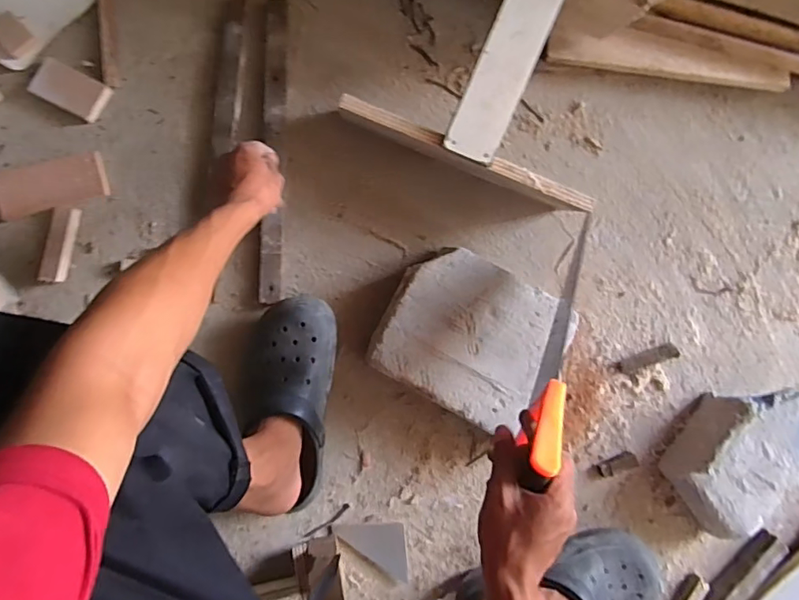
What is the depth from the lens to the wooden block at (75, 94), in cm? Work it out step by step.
Edge pixels: (34, 72), (104, 109)
Physical size across the line of sight ≈ 11.2 cm
Size in the image = √((104 − 34)² + (109 − 72)²) = 79 px
Focal length ≈ 510 px
Distance = focal length × physical size ÷ size in the image = 510 × 11.2 ÷ 79 = 72.3 cm
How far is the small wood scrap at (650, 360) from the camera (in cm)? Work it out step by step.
Edge pixels: (616, 372), (676, 347)
Physical size across the line of sight ≈ 9.6 cm
Size in the image = √((676 − 616)² + (372 − 347)²) = 65 px
Distance = focal length × physical size ÷ size in the image = 510 × 9.6 ÷ 65 = 75.3 cm
